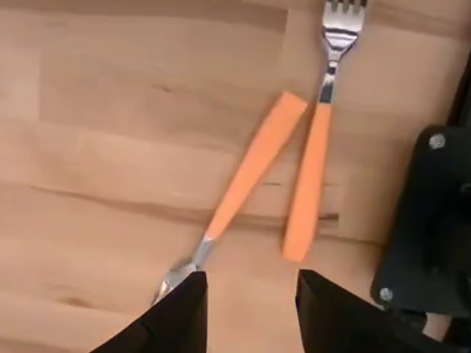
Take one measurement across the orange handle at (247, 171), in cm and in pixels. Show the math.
Actual span ≈ 11.4 cm
Endpoints: (204, 236), (298, 96)
Span in pixels = √((298 - 204)² + (236 - 96)²) = 169 px
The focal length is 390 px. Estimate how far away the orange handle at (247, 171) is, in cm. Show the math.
Depth = focal length · actual span / span in pixels = 390 · 11.4 / 169 = 26.3 cm
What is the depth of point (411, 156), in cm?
25.9
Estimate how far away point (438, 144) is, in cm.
23.2
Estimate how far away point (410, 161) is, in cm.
26.0
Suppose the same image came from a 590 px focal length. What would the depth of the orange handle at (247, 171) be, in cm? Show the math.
Depth = focal length · actual span / span in pixels = 590 · 11.4 / 169 = 39.8 cm
